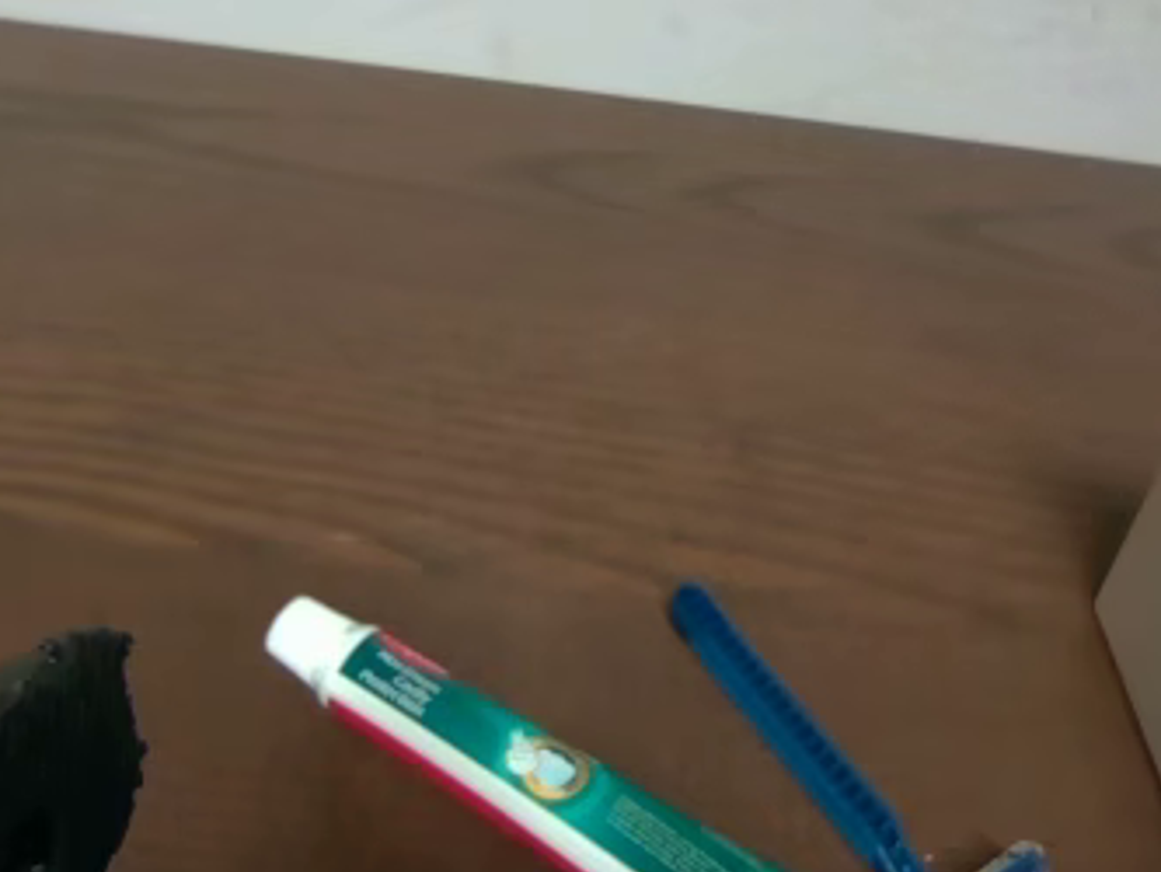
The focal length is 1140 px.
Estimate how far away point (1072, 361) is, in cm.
45.2
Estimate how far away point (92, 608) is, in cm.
29.4
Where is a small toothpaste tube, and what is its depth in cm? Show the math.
Position in the image: (625, 845)
Edges: (513, 827), (562, 743)
Size in pixels = √((562 - 513)² + (827 - 743)²) = 97 px
True size ≈ 2.0 cm
Depth = focal length · true size / size in pixels = 1140 · 2.0 / 97 = 23.5 cm
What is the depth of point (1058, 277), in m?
0.509
